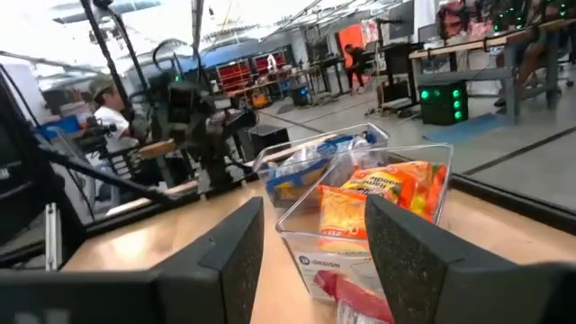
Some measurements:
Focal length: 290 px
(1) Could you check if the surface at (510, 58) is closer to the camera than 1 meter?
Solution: no
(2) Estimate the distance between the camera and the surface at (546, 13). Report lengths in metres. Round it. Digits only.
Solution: 3.0
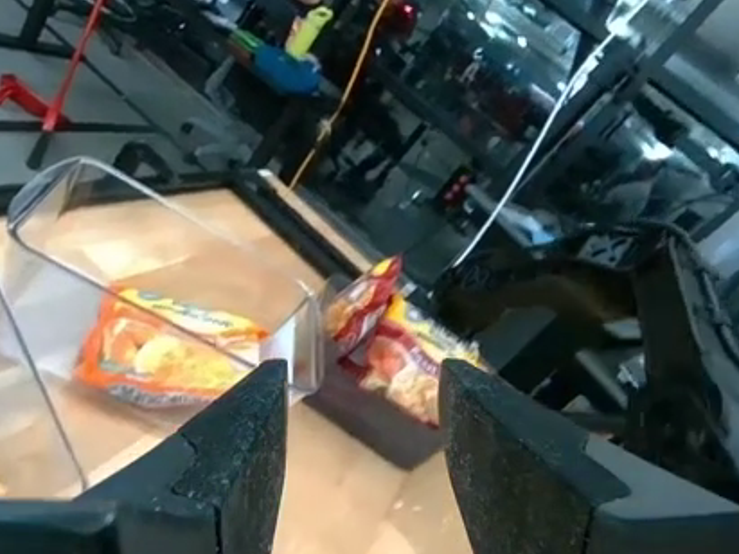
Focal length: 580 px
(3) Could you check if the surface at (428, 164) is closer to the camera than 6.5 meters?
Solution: yes
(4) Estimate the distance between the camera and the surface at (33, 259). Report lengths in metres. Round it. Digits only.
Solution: 0.4
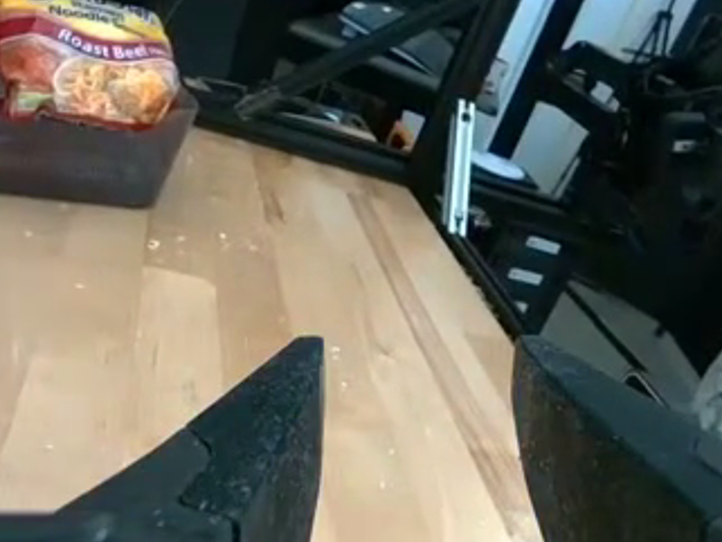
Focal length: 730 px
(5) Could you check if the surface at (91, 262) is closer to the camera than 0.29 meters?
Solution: no
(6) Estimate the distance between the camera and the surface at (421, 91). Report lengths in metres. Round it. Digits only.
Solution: 1.0
